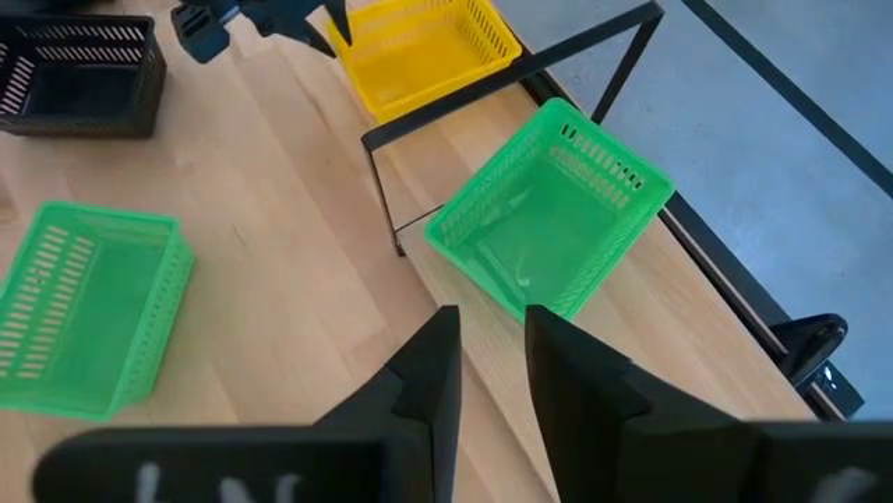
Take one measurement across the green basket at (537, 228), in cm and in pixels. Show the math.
Real span ≈ 11.6 cm
Edge pixels: (490, 160), (614, 266)
Span in the image = √((614 − 490)² + (266 − 160)²) = 163 px
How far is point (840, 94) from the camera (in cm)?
146.4
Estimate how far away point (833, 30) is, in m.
1.547
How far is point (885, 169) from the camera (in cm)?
137.5
